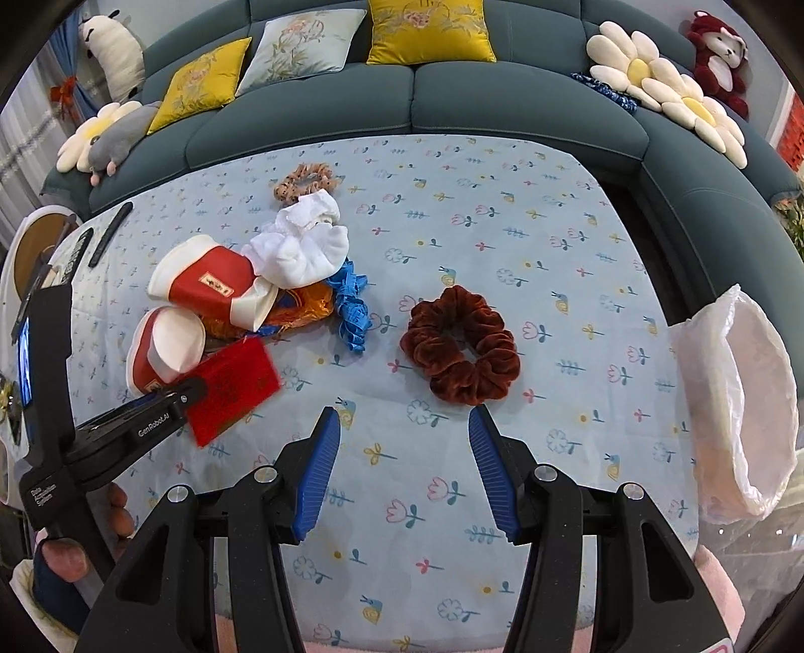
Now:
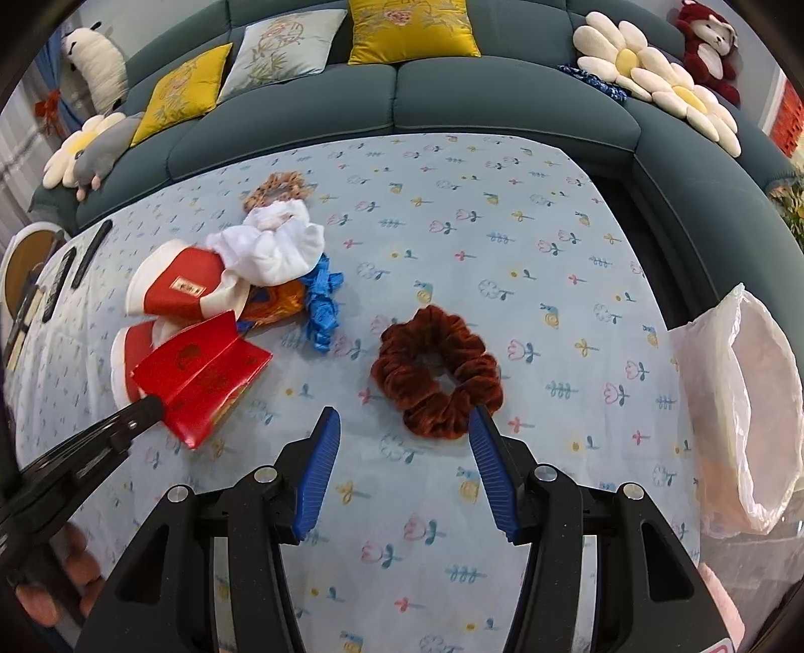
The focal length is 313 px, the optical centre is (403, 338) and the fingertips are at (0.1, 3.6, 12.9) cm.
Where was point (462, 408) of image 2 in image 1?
[484, 374]
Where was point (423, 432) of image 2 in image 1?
[448, 397]
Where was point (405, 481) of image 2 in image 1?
[429, 444]
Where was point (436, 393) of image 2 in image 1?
[461, 361]
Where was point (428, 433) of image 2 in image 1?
[453, 397]
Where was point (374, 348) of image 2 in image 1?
[402, 323]
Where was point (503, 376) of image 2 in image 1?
[519, 353]
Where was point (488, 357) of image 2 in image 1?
[507, 332]
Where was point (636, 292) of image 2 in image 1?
[638, 286]
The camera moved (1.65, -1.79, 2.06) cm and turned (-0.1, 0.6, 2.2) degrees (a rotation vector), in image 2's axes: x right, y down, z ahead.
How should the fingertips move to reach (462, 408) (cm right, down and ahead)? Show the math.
Same point in image 1: (484, 374)
Lens distortion: small
Corrected for the turn = (484, 374) rotated by (0.1, -0.6, -2.2) degrees = (482, 370)
Shift in y = 370 - 408 = -38 px
Pixels from centre = 370 - 338 = 32 px
Depth = (focal length × move down - pixels from centre × move ahead) / shift = (313 × (-1.79) - 32 × 2.06) / (-38) = (-560.27 - 65.92) / (-38) = -626.19 / (-38) = 16.5 cm
Right of the camera = (x - centre x) × depth / focal length = (462 - 403) × 16.5 / 313 = 3.1 cm
Down from the camera = (y - centre y) × depth / focal length = (408 - 338) × 16.5 / 313 = 3.7 cm
From the fingertips = (right, down, depth) - fingertips = (3.1, 3.7, 16.5) - (0.1, 3.6, 12.9) = (3.0, 0.1, 3.6) cm
Between the fingers? no
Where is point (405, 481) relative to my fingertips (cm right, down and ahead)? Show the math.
Same point in image 1: (429, 444)
Lens distortion: too large to triangulate
Depth by eye ≈ 17.1 cm
Right of the camera ≈ 0.1 cm
Down from the camera ≈ 8.5 cm
From the fingertips = (right, down, depth) - fingertips = (0.1, 8.5, 17.1) - (0.1, 3.6, 12.9) = (0.0, 4.9, 4.2) cm
Between the fingers? no
